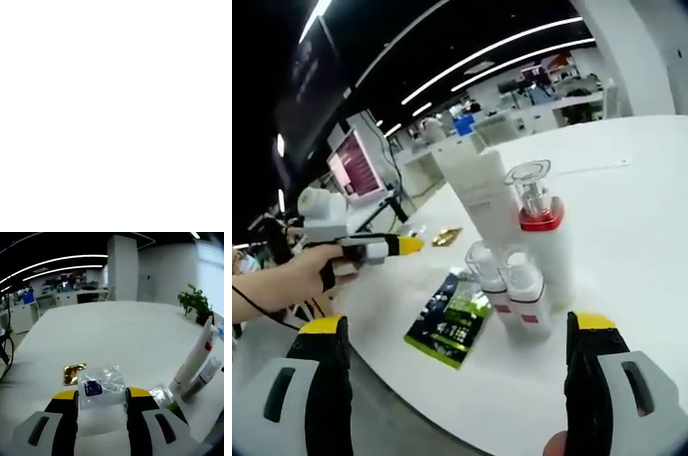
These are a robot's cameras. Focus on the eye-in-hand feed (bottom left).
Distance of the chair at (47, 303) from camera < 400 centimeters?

Yes.

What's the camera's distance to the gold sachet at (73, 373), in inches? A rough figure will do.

9 inches.

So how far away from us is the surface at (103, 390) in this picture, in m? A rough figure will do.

0.12 meters.

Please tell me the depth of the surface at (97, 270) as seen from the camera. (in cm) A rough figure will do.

423 centimeters.

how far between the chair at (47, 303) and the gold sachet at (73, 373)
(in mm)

1829 millimeters.

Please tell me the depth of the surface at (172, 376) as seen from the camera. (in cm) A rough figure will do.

24 centimeters.

